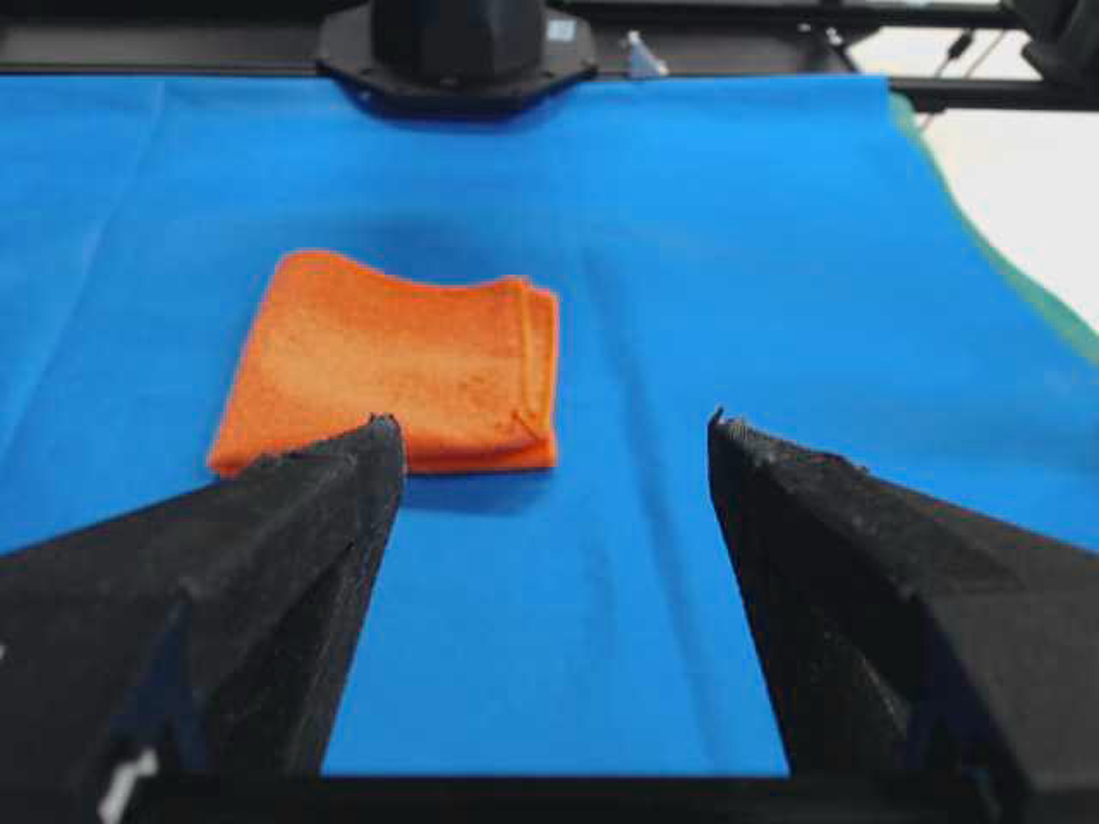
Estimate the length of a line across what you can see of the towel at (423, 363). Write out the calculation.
True size ≈ 15.1 cm
Opposite edges: (239, 363), (555, 363)
Apparent size = 555 - 239 = 316 px
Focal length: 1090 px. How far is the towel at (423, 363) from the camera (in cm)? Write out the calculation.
Distance from the camera = focal length · true size / apparent size = 1090 · 15.1 / 316 = 52.1 cm
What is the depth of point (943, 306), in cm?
60.7
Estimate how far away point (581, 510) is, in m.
0.475
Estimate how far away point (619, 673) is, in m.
0.410
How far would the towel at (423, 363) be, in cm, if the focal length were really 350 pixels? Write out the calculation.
Distance from the camera = focal length · true size / apparent size = 350 · 15.1 / 316 = 16.7 cm
